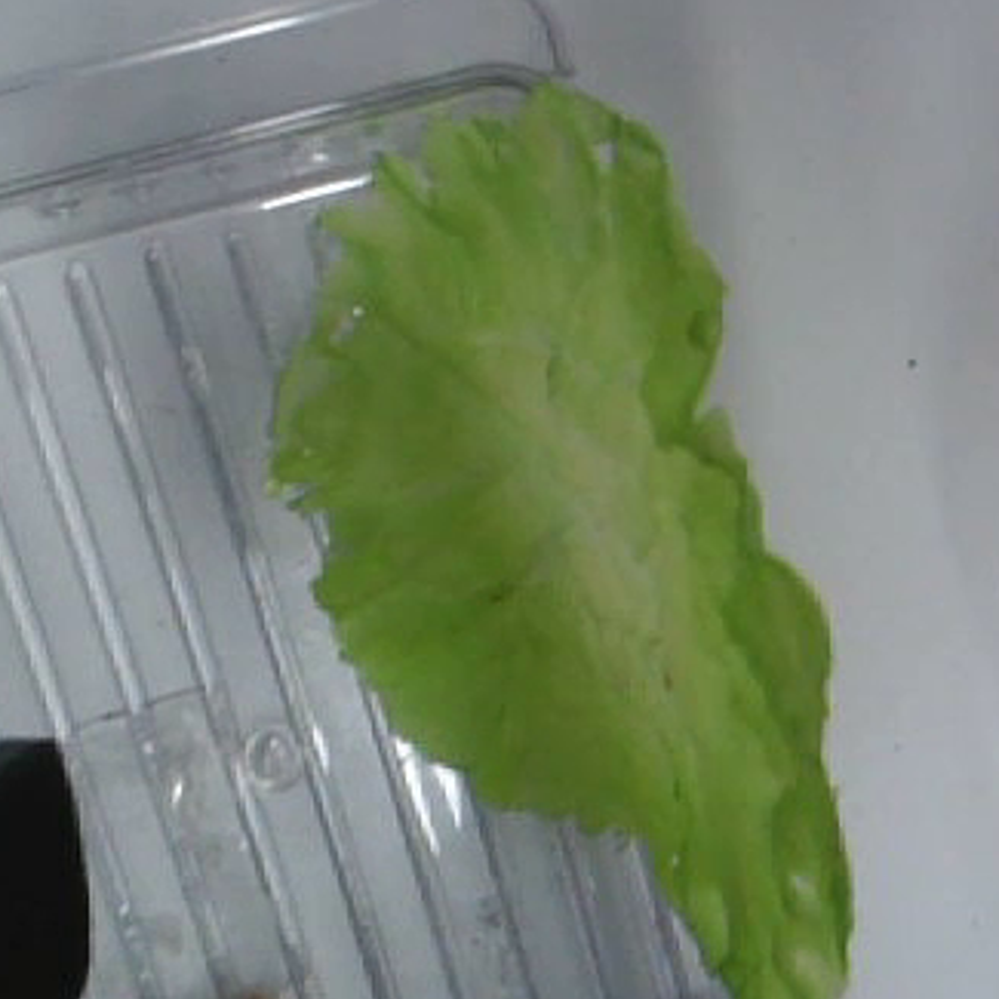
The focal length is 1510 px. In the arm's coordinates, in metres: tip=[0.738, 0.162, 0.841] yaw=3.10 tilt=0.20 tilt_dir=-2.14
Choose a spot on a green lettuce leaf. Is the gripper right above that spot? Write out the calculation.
Green lettuce leaf: pixel (564, 607)
Spot straight below the gripper: (621, 576)
Gap right in the picture ~ -0.007 m
Gap up in the picture ~ -0.008 m
Picture right, in the arm's axes = (cos(yaw), sin(yaw)) = (cos(3.10), sin(3.10)) = (-0.999, 0.042)
Picture up, in the arm's axes = (-sin(yaw), cos(yaw)) = (-0.042, -0.999)
Move = gap right * picture right + gap up * picture up = -0.007 * (-0.999, 0.042) + (-0.008) * (-0.042, -0.999) = (0.007, 0.008) m
New position = tip + move = (0.738, 0.162) + (0.007, 0.008) = (0.745, 0.170) m
Length of the move = sqrt(0.007**2 + 0.008**2) = 0.011 m
Lined up (within 0.02 m)? 0.011 < 0.02, so yes
